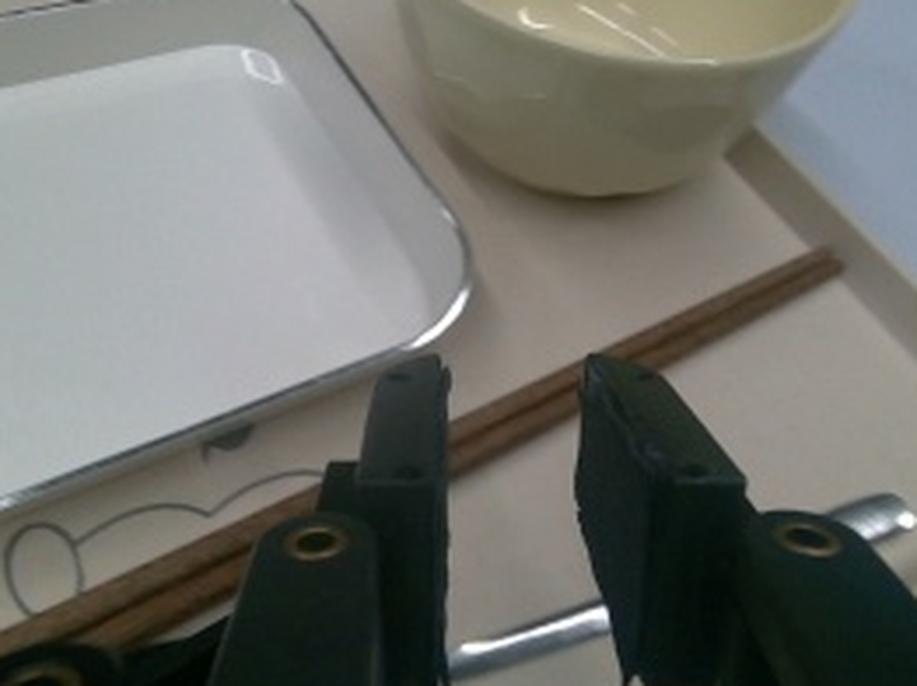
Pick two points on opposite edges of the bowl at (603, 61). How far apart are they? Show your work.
True size ≈ 9.1 cm
Edge pixels: (421, 73), (799, 73)
Apparent size = 799 - 421 = 378 px
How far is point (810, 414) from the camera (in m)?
0.19
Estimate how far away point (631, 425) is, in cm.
8.5
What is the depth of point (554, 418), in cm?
18.2
